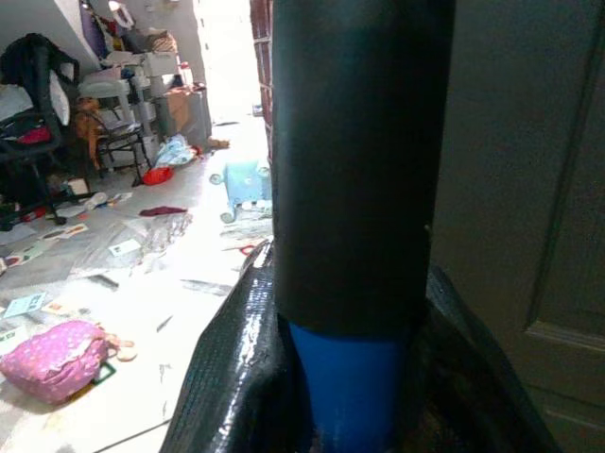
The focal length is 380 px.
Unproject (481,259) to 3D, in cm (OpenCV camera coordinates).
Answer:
(17.4, 3.5, 37.2)

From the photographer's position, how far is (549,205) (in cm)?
32.3

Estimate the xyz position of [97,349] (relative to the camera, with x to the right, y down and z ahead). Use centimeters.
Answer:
(-61.1, 37.8, 113.6)

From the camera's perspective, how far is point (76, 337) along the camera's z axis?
1.13 meters

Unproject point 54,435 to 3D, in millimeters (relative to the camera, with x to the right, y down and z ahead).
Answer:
(-634, 543, 977)

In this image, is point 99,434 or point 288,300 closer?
point 288,300

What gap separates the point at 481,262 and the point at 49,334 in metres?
1.25

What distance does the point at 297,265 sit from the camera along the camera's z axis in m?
0.06

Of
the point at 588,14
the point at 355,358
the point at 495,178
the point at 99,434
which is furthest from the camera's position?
the point at 99,434

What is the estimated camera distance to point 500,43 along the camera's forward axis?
0.955 ft

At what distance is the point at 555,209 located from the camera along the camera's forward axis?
0.32 metres

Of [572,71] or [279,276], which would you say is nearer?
[279,276]

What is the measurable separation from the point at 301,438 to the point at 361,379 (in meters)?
0.01

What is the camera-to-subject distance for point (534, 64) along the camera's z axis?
28.7 centimetres

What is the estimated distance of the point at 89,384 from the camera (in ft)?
3.65

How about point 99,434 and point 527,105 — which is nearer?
point 527,105

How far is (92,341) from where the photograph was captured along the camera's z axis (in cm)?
113.4

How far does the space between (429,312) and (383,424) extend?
20 millimetres

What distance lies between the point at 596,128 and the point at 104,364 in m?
1.32

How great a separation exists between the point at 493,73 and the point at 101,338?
1.25 meters

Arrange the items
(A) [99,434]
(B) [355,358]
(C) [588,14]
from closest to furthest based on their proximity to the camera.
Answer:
(B) [355,358] < (C) [588,14] < (A) [99,434]

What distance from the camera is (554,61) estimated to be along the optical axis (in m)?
0.28
